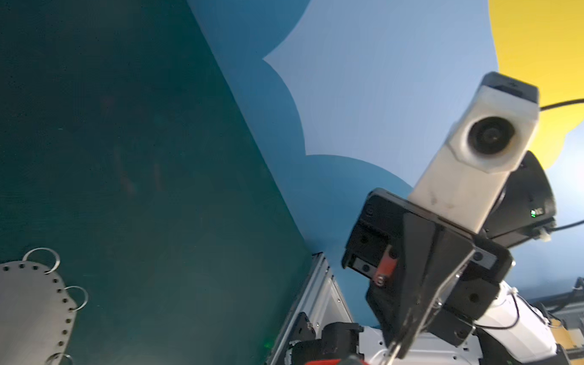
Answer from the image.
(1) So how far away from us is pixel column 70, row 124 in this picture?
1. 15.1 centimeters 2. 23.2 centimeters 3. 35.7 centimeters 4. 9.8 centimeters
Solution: 3
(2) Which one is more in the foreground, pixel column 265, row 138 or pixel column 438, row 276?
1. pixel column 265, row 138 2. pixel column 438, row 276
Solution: 2
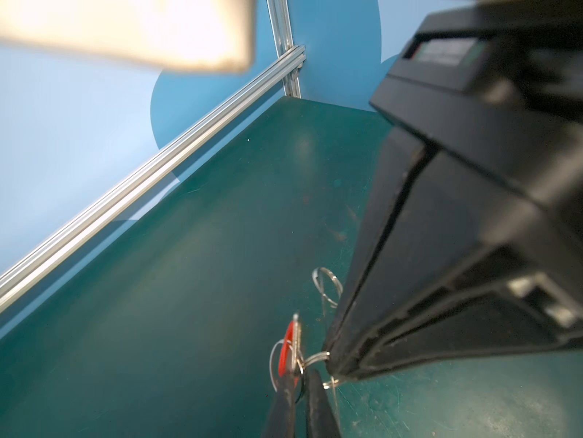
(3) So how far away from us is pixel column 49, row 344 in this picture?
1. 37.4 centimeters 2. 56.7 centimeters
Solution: 1
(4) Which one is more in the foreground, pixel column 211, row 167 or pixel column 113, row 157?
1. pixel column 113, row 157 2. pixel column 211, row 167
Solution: 1
